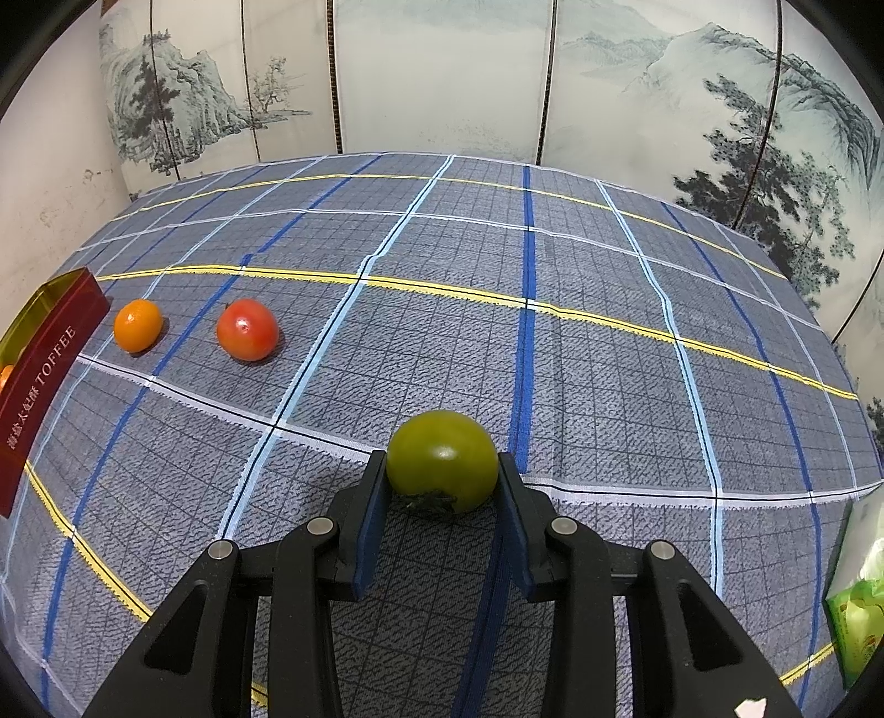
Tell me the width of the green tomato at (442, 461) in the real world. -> 35 millimetres.
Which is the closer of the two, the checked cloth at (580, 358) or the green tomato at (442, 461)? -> The green tomato.
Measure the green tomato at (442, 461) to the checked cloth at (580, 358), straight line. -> 107 millimetres.
